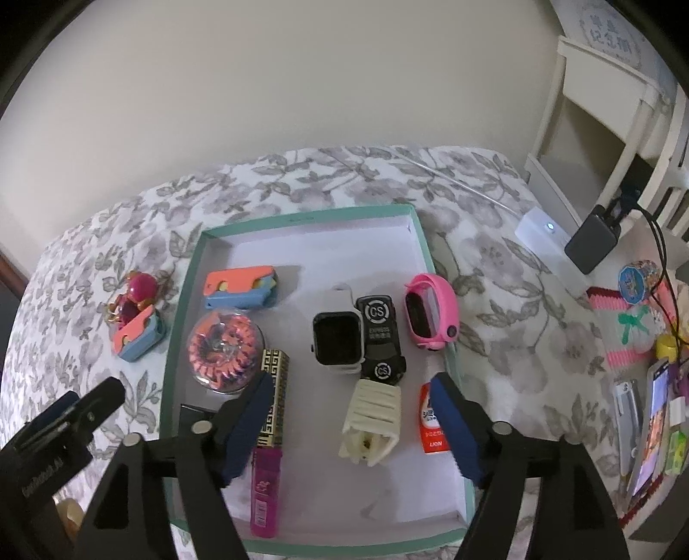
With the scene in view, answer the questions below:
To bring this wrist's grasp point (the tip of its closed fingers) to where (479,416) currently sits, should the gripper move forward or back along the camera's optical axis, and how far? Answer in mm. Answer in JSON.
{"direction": "back", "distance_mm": 54}

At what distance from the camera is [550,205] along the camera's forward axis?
350 millimetres

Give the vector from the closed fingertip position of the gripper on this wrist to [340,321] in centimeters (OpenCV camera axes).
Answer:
(-0.7, -2.5, 4.4)

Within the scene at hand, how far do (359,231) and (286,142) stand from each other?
0.247m

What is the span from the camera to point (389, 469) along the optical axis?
0.545 feet

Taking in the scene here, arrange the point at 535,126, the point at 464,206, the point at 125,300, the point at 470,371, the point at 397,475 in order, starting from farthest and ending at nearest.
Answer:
the point at 535,126, the point at 464,206, the point at 125,300, the point at 470,371, the point at 397,475

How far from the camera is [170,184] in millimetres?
379

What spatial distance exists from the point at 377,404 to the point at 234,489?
0.461 ft

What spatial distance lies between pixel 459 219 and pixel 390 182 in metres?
0.105

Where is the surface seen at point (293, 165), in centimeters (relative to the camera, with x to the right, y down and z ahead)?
(-8.4, -20.7, 35.5)

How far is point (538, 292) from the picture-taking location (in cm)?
23.2

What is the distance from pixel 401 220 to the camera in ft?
0.885

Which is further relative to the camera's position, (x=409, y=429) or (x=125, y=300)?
(x=125, y=300)

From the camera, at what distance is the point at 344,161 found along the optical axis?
35.1cm

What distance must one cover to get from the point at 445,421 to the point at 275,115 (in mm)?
452

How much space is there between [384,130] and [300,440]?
17.29 inches

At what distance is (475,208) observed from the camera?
0.294 meters

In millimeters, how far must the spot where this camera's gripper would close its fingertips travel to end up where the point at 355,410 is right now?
30

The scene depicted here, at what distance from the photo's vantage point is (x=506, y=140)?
360 millimetres

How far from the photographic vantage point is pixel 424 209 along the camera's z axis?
0.293 meters

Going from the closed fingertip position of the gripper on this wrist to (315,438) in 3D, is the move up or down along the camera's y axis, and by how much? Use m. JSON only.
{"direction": "down", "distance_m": 0.066}

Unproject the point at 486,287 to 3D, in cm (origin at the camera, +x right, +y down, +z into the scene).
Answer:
(13.5, -1.5, 23.8)

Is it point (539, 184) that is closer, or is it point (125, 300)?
point (125, 300)

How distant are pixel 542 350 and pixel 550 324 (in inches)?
1.33

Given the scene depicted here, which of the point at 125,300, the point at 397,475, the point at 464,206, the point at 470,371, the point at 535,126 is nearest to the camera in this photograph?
the point at 397,475

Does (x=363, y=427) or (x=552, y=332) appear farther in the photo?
(x=552, y=332)

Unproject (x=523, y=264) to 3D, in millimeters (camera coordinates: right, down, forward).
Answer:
(195, -44, 250)
